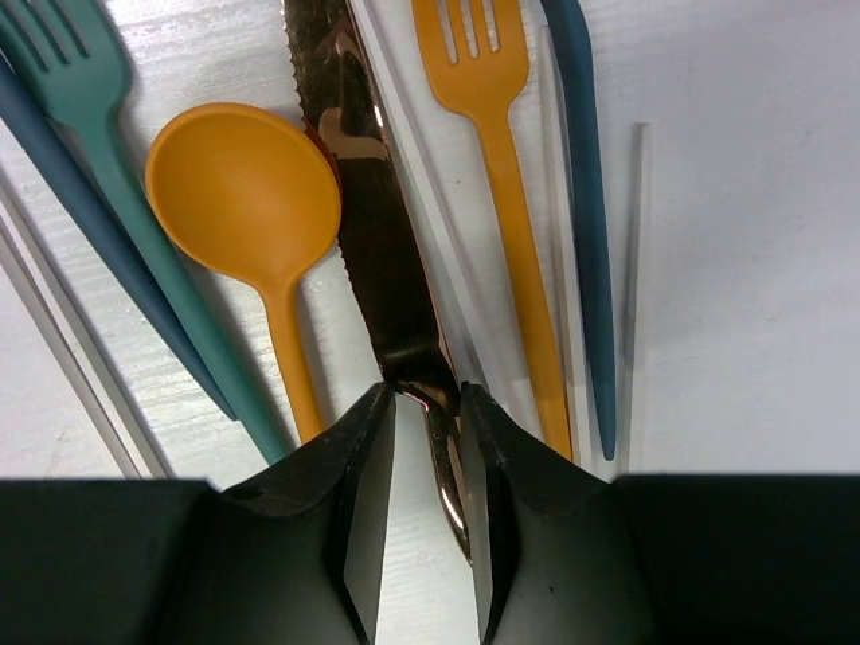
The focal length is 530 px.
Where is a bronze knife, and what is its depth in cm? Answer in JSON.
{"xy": [341, 104], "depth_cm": 11.5}
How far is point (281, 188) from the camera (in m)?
0.116
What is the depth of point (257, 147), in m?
0.109
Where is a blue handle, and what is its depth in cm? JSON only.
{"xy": [22, 114], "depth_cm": 11.2}
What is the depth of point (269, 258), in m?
0.127
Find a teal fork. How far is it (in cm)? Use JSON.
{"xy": [63, 50], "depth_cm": 11.1}
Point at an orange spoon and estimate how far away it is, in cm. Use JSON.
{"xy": [243, 188], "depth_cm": 11.5}
